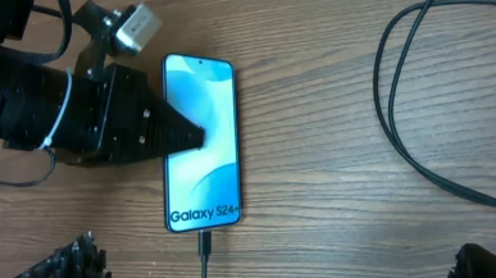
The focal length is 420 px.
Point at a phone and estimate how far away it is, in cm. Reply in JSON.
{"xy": [201, 171], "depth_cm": 37.9}
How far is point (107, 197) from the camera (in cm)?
45.5
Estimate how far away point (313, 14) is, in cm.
43.3
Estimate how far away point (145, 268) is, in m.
0.43
